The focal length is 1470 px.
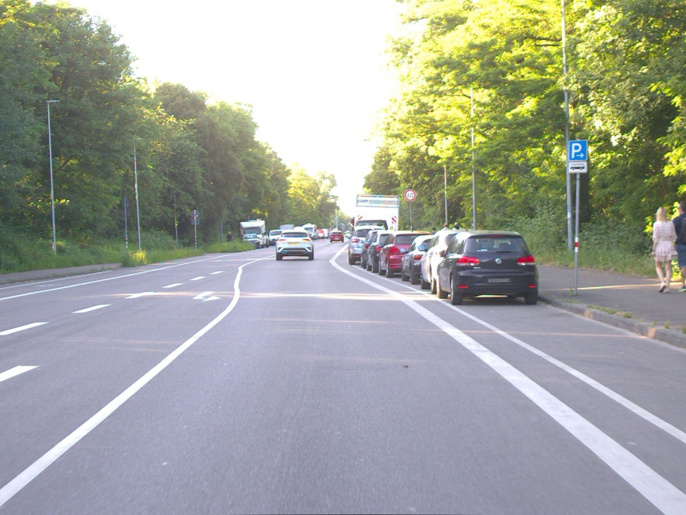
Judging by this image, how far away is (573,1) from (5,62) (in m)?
23.6

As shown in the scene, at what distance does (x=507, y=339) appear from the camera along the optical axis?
20.3 m

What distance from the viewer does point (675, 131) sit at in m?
38.0

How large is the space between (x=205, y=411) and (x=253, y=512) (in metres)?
4.46

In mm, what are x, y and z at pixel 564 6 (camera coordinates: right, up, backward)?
(7086, 7987, -47008)

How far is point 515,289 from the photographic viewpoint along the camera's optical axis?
29.0m

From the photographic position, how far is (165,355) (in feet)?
57.8

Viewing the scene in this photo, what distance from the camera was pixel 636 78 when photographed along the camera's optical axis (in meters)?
37.9

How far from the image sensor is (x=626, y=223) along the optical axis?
46103 mm

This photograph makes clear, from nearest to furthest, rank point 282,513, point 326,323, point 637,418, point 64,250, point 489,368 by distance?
point 282,513
point 637,418
point 489,368
point 326,323
point 64,250

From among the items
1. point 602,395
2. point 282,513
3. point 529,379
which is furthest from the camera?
point 529,379

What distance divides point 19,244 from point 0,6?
1059 cm

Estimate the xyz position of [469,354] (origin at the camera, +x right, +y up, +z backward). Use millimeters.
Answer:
(1542, -1164, -17853)

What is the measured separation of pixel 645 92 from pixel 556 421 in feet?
86.3

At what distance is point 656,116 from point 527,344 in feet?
61.9

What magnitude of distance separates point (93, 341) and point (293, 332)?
120 inches

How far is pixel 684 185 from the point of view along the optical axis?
135 feet

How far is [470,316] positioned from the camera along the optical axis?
2533cm

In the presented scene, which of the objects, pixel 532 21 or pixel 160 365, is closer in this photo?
pixel 160 365

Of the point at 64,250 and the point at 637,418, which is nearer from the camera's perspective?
the point at 637,418

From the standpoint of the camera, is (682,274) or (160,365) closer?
(160,365)

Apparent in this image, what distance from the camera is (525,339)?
2015 cm

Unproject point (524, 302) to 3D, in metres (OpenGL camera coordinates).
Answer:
(3.65, -0.90, -29.52)
